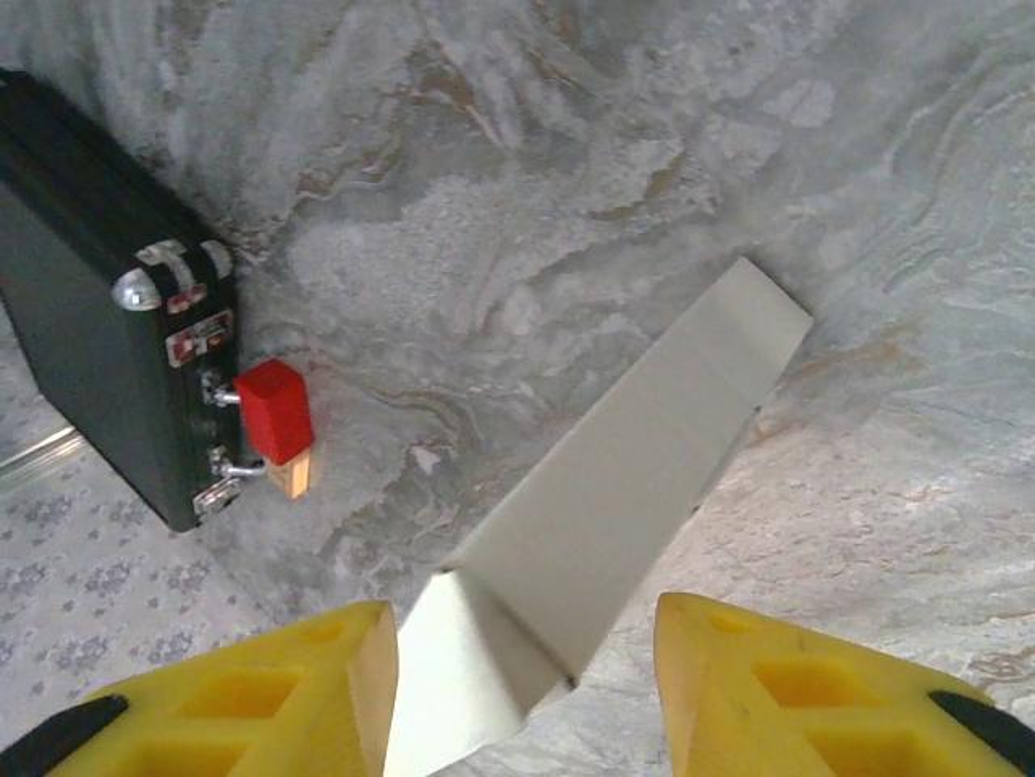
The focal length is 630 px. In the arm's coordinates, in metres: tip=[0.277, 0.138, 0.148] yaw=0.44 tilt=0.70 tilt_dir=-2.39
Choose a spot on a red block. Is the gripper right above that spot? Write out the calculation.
Red block: at (275, 400)
Spot straight below the gripper: (818, 288)
Offset right in the picture: about -0.271 m
Offset up in the picture: about -0.146 m
Picture right, in the arm's axes = (cos(yaw), sin(yaw)) = (cos(0.44), sin(0.44)) = (0.905, 0.426)
Picture up, in the arm's axes = (-sin(yaw), cos(yaw)) = (-0.426, 0.905)
Move = offset right * picture right + offset up * picture up = -0.271 * (0.905, 0.426) + (-0.146) * (-0.426, 0.905) = (-0.183, -0.248) m
New position = tip + move = (0.277, 0.138) + (-0.183, -0.248) = (0.094, -0.110) m
Distance to move = sqrt((-0.183)^2 + (-0.248)^2) = 0.308 m
Lined up (within 0.02 m)? 0.308 >= 0.02, so no
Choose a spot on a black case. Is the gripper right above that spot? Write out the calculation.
Black case: at (117, 282)
Spot straight below the gripper: (818, 288)
Offset right in the picture: about -0.309 m
Offset up in the picture: about -0.060 m
Picture right, in the arm's axes = (cos(yaw), sin(yaw)) = (cos(0.44), sin(0.44)) = (0.905, 0.426)
Picture up, in the arm's axes = (-sin(yaw), cos(yaw)) = (-0.426, 0.905)
Move = offset right * picture right + offset up * picture up = -0.309 * (0.905, 0.426) + (-0.060) * (-0.426, 0.905) = (-0.254, -0.186) m
New position = tip + move = (0.277, 0.138) + (-0.254, -0.186) = (0.023, -0.048) m
Distance to move = sqrt((-0.254)^2 + (-0.186)^2) = 0.315 m
Lined up (within 0.02 m)? 0.315 >= 0.02, so no
